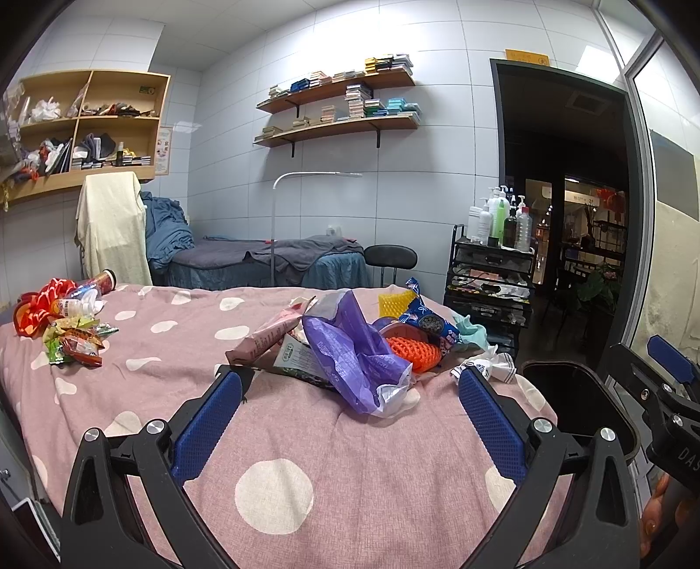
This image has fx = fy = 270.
How far away does the massage bed @ x=263, y=258 sit from the point where this was shot? If it isn't there, say "missing".
approx. 1148 mm
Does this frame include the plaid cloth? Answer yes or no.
no
Who's closer to the camera, the purple plastic bag or the spot at x=491, y=117? If it isn't there, say "missing".
the purple plastic bag
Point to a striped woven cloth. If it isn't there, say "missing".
missing
Point to a pink wrapper, then give the depth in millimeters. If it isn't there, say "missing".
x=267, y=337, 295 mm
